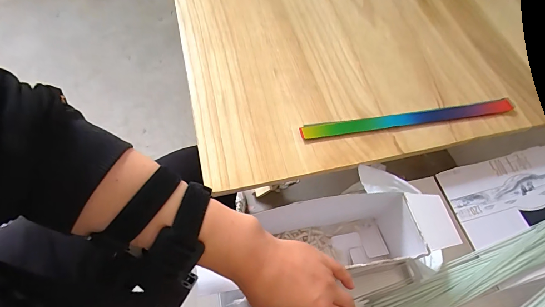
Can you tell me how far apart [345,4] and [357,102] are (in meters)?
0.25

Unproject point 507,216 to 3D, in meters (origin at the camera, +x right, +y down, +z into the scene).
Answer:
(0.366, 0.098, 0.489)

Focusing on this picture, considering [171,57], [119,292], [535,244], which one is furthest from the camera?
[171,57]

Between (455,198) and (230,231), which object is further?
(455,198)

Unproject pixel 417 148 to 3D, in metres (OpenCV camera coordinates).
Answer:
(0.220, -0.008, 0.477)

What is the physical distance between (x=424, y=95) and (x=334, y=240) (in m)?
0.29

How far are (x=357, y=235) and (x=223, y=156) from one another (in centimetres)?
22.5

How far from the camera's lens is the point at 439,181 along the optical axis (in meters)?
0.51

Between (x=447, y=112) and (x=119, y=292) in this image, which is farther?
(x=447, y=112)

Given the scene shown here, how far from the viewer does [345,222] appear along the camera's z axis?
461 mm

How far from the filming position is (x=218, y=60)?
1.771 feet

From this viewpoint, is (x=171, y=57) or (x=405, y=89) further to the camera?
(x=171, y=57)

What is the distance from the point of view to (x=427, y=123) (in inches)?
19.63

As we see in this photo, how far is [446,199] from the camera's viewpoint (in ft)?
1.63

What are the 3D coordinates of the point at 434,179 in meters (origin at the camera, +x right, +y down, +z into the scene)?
(0.265, 0.043, 0.512)

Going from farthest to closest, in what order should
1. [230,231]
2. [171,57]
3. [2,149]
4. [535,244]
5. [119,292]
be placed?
1. [171,57]
2. [535,244]
3. [119,292]
4. [230,231]
5. [2,149]

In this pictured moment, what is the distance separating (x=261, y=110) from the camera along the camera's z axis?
488 millimetres

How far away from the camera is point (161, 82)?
3.803 feet

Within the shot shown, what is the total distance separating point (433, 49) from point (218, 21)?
41.2 cm

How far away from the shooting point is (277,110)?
0.49 metres

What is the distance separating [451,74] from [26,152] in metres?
0.62

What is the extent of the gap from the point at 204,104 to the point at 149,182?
28.0cm

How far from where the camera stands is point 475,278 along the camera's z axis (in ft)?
1.42
